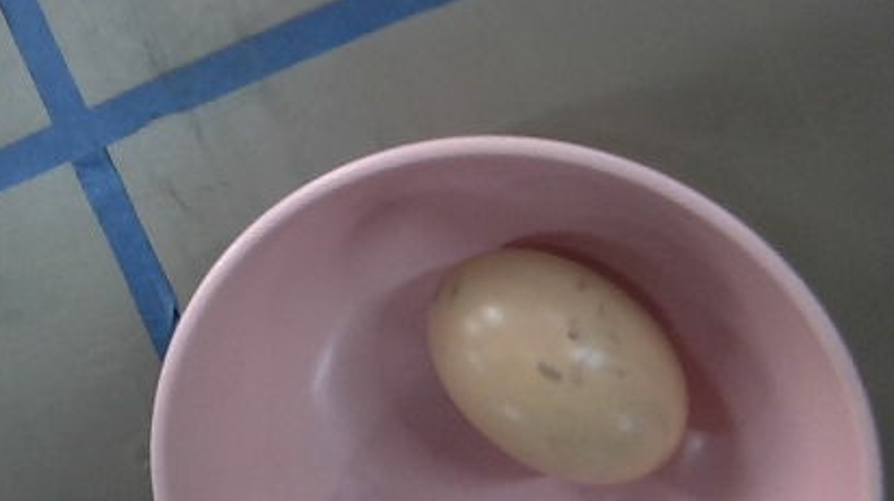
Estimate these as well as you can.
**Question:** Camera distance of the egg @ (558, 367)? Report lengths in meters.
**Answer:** 0.205

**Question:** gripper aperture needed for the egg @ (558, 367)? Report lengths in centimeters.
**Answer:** 5.9

